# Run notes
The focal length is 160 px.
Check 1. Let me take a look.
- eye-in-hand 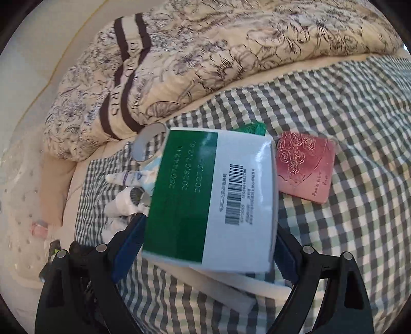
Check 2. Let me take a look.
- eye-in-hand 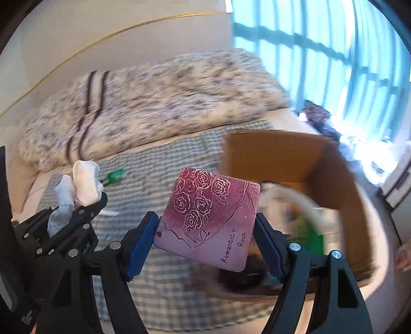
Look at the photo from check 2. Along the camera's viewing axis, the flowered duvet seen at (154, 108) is 601 mm out.
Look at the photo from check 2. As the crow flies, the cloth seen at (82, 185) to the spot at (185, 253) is 115 mm.
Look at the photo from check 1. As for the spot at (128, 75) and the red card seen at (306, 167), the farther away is the spot at (128, 75).
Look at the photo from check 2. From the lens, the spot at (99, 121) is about 630 mm away.
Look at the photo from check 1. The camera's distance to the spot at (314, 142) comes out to 139 mm.
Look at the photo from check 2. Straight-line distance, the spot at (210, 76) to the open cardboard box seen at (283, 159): 536 mm.
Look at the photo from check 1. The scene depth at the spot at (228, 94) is 232 mm.
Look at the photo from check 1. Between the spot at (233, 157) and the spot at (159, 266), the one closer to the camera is the spot at (233, 157).
